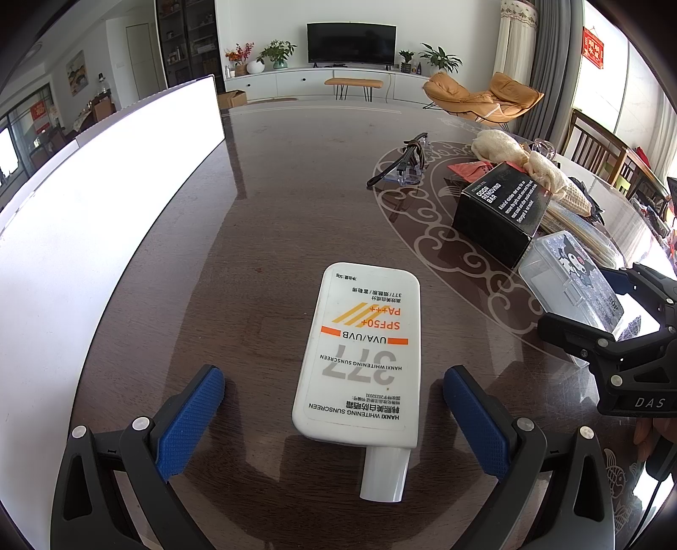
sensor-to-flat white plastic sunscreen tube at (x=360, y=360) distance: 0.083 m
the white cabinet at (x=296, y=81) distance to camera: 2.009 m
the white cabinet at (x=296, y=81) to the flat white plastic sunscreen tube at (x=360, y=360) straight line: 2.948 m
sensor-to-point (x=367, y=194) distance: 0.183 m
